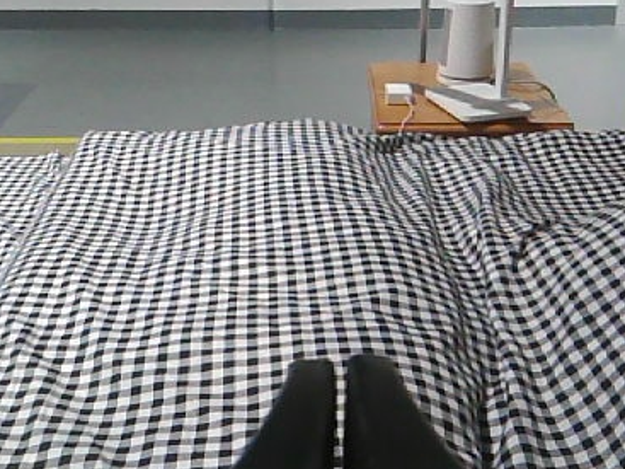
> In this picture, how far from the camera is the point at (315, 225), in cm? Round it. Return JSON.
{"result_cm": 105}
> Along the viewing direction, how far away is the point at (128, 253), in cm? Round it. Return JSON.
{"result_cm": 105}
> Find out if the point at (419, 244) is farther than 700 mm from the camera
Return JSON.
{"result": true}
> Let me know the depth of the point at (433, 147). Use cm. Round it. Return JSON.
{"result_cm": 144}
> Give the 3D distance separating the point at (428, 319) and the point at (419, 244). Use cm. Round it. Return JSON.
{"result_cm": 18}
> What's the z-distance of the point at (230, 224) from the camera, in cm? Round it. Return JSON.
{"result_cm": 108}
